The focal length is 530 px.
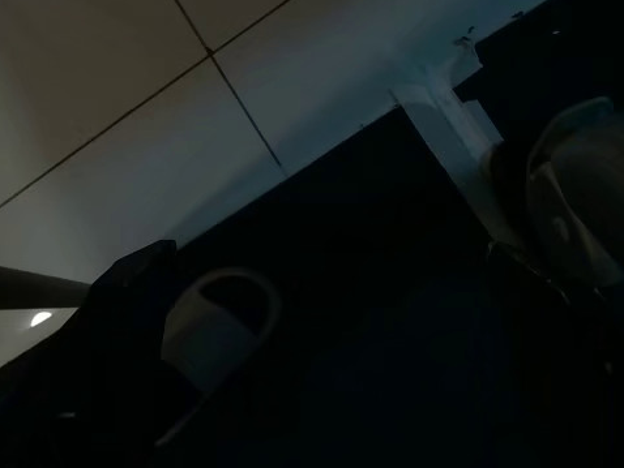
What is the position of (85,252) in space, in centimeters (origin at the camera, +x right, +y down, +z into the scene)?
(-28.4, 2.3, 66.3)

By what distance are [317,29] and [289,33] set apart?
3.4cm

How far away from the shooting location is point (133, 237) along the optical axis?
25.57 inches

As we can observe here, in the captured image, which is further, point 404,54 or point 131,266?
point 404,54

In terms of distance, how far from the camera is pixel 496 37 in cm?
55.7

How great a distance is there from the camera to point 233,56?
24.44 inches

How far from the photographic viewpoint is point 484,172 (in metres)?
0.553

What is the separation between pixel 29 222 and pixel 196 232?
23.2 centimetres

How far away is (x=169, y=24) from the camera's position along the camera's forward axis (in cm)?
63.7

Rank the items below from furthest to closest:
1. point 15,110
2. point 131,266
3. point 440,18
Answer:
1. point 15,110
2. point 440,18
3. point 131,266

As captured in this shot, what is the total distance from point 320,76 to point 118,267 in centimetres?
54.1

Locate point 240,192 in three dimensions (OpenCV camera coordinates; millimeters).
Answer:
(-84, -49, 621)

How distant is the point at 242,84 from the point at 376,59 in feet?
0.523

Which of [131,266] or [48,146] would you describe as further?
[48,146]

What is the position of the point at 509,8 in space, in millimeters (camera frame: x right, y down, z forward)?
(211, -241, 556)

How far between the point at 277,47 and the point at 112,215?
0.943ft

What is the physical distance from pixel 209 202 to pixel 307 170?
0.125m

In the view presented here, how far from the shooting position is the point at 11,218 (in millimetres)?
684

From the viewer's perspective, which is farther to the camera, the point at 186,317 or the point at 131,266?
the point at 186,317

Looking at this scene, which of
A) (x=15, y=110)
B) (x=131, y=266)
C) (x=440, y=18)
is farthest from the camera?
(x=15, y=110)

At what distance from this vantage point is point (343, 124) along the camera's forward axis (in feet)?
1.951

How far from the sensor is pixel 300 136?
60.7 cm

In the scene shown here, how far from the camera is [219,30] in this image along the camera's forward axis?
62.3 centimetres
